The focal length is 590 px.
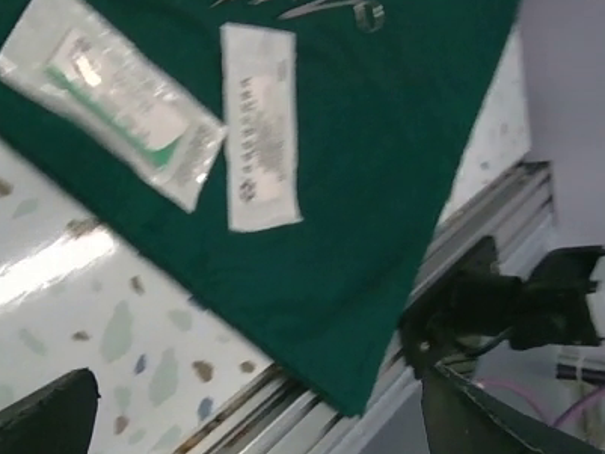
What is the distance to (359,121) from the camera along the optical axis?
0.482m

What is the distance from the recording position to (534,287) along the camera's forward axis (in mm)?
511

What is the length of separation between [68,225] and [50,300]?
40mm

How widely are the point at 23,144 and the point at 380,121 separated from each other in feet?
0.995

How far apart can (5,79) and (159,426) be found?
208 millimetres

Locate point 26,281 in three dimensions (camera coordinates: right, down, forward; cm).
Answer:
(-13.6, 2.7, 28.6)

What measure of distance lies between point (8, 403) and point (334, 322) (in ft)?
0.813

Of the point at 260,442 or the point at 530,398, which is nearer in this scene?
the point at 260,442

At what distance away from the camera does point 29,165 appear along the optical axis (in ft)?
0.941

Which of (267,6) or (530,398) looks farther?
(530,398)

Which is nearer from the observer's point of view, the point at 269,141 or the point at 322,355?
the point at 269,141

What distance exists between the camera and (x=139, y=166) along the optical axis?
325 mm

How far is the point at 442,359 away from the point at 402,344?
0.217 feet

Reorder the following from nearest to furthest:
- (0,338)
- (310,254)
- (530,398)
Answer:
(0,338), (310,254), (530,398)

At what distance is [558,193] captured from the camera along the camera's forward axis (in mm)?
809

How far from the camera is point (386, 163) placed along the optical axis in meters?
0.512

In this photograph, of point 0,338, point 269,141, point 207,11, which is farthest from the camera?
point 269,141

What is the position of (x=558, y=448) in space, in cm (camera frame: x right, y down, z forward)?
(4.0, 3.4, 8.9)

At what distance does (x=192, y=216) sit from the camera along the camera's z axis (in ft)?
1.170

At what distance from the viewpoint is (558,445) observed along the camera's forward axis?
9.1 centimetres

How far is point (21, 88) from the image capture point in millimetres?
280

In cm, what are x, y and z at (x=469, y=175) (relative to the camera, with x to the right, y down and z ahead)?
(17.9, -5.4, 63.8)

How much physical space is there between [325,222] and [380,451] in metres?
0.223
